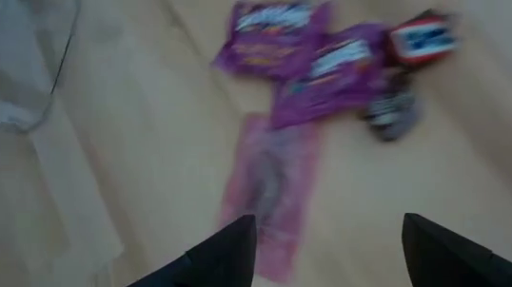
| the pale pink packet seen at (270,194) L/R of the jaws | left |
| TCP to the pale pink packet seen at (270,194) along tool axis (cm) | 10 |
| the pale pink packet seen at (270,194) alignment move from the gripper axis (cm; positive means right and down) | (-3, 4) |
